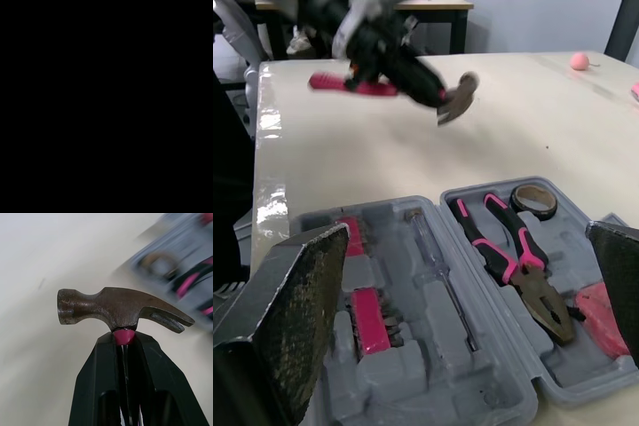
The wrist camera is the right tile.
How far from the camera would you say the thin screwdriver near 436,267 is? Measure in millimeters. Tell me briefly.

The thin screwdriver near 436,267 appears at a camera distance of 258 millimeters.

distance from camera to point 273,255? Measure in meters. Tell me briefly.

Along the camera's viewing axis, point 273,255 is 0.070 meters out.

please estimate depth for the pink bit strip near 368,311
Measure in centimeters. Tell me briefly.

The pink bit strip near 368,311 sits 22.0 centimeters from the camera.

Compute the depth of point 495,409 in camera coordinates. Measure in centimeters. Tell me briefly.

From the lens, point 495,409 is about 18.3 centimeters away.

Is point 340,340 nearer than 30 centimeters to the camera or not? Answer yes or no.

Yes.

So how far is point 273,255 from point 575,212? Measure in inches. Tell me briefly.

The distance from point 273,255 to point 575,212 is 11.6 inches.

